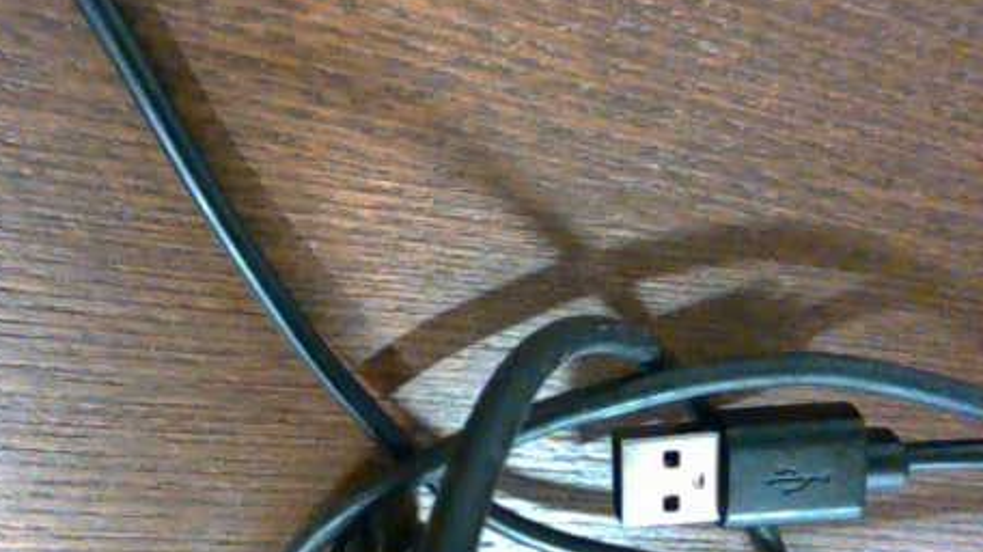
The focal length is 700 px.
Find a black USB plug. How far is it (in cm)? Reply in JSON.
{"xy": [783, 466], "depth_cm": 9.0}
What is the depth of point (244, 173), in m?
0.08
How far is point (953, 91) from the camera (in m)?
0.09
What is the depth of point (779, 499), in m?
0.09
